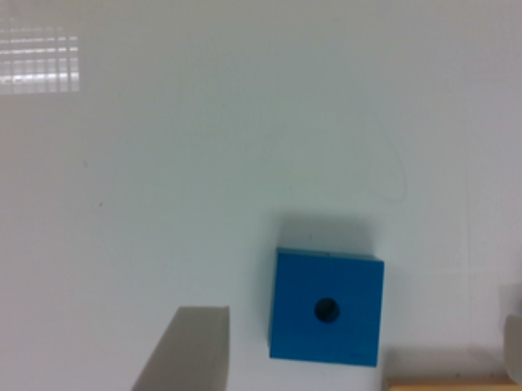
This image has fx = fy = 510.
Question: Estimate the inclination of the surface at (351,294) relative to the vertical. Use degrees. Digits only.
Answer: 87

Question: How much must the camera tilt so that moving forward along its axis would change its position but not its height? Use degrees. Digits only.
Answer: 88

